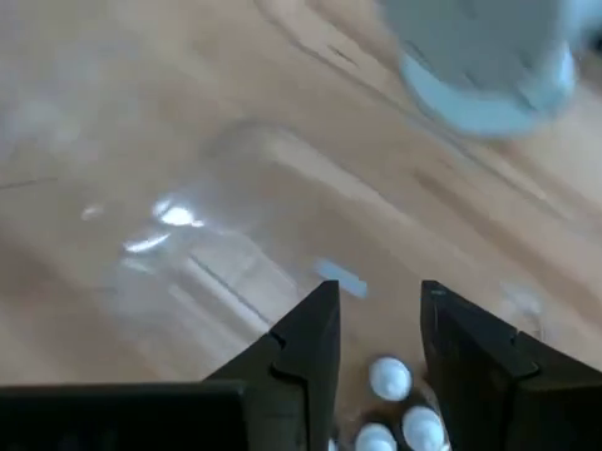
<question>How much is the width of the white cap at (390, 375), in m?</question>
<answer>0.02 m, roughly.</answer>
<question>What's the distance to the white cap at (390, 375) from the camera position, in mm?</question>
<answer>It's about 213 mm away.</answer>
